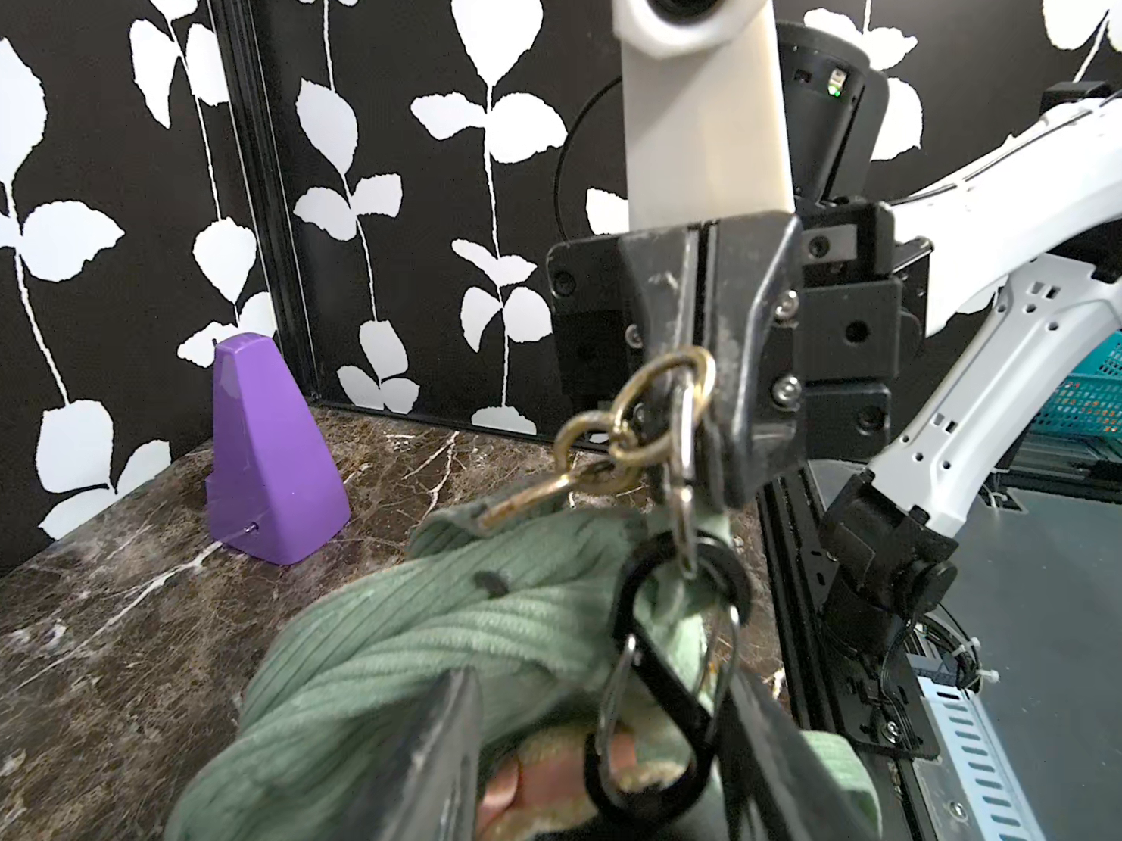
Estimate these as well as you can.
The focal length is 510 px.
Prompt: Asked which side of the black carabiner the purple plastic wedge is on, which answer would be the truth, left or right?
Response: left

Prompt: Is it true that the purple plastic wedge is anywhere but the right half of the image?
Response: yes

